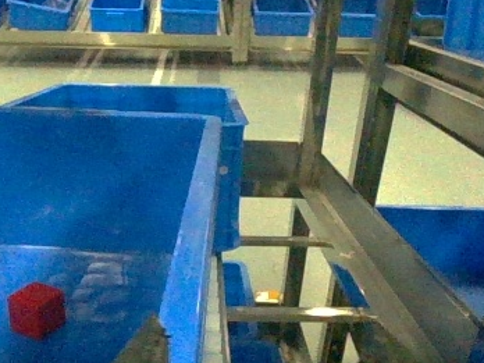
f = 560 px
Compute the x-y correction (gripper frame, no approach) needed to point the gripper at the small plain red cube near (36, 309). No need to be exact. left 17 cm, down 25 cm
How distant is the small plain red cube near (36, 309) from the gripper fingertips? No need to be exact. ~42 cm
